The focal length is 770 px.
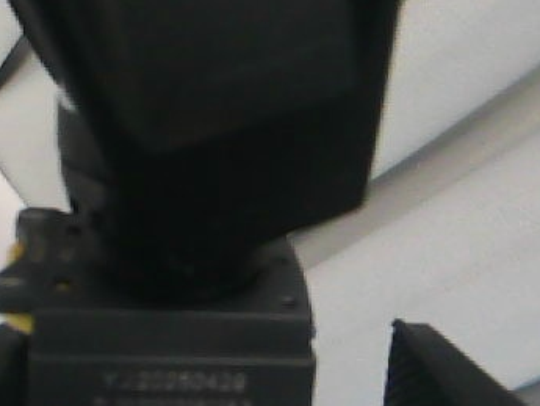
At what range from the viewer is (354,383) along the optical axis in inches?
17.61

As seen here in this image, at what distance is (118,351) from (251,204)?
0.097ft

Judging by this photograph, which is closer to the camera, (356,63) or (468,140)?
(356,63)

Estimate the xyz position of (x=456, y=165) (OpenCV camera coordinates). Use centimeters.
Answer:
(9.4, -1.9, 40.0)

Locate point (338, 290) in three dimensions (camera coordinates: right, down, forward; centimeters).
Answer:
(3.7, 4.8, 42.6)

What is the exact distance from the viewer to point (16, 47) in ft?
1.62

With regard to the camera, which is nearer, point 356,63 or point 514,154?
point 356,63

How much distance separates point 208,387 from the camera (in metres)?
0.10

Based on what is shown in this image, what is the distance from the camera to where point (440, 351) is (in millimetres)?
105

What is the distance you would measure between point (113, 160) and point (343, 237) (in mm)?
364

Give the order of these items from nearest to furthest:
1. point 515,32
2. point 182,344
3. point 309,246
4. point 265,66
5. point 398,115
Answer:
point 265,66 < point 182,344 < point 515,32 < point 398,115 < point 309,246

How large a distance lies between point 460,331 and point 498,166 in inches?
3.37

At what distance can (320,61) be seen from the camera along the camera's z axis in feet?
0.22

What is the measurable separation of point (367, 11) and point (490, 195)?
32.2 centimetres

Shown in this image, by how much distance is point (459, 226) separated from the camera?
38.3 cm

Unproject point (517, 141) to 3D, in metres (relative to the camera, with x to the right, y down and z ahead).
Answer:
(0.117, -0.029, 0.377)

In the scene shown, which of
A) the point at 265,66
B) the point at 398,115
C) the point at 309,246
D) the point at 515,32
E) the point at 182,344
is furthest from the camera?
the point at 309,246

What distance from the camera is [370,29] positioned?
67 millimetres

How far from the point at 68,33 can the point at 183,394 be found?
2.07 inches

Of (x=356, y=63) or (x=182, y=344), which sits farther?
(x=182, y=344)

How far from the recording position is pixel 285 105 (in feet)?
0.23

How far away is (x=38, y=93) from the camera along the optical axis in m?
0.48
